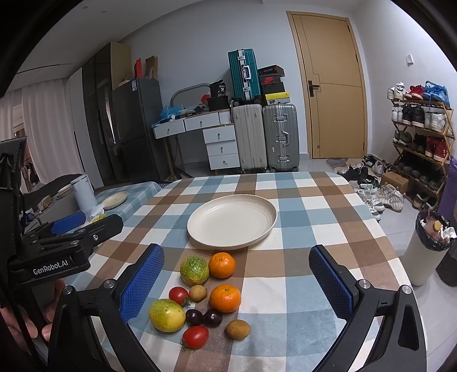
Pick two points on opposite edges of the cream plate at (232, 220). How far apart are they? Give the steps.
True span ≈ 19.8 cm
Edges: (187, 231), (277, 212)
Span in pixels = √((277 − 187)² + (231 − 212)²) = 92 px
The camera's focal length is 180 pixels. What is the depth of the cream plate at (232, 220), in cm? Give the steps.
Distance from the camera = focal length × true span / span in pixels = 180 × 19.8 / 92 = 38.7 cm
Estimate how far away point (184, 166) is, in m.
2.465
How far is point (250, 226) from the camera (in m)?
0.379
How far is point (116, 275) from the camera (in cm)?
27.6
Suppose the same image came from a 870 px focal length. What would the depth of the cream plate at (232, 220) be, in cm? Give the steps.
Distance from the camera = focal length × true span / span in pixels = 870 × 19.8 / 92 = 187.2 cm
